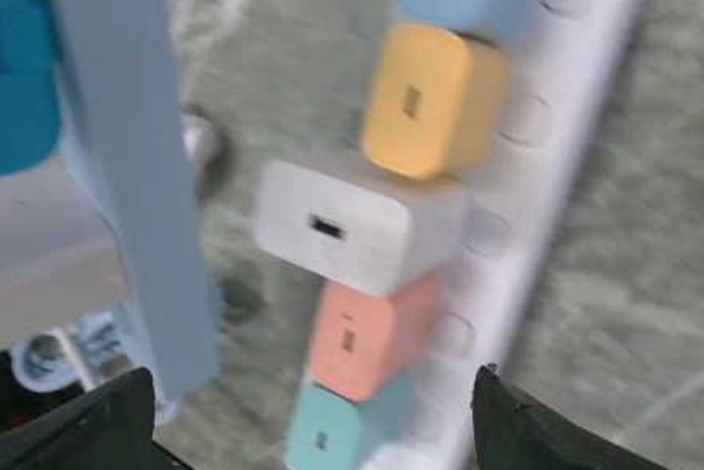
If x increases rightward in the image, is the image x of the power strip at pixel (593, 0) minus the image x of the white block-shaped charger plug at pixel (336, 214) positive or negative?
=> positive
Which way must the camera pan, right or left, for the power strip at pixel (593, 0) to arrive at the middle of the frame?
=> right
